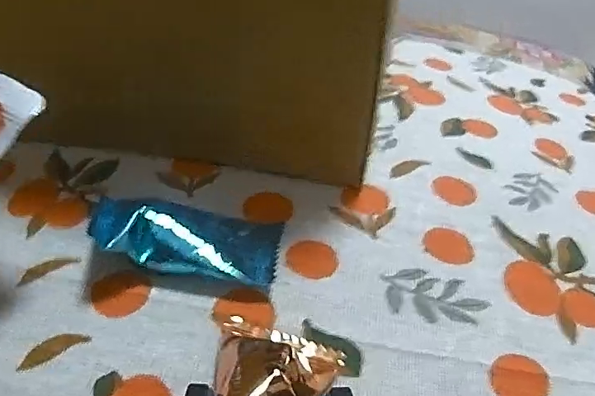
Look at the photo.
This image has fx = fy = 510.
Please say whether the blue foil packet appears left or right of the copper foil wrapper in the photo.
left
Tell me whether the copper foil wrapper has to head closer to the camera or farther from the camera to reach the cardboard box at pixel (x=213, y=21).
farther
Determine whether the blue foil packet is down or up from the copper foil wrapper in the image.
up
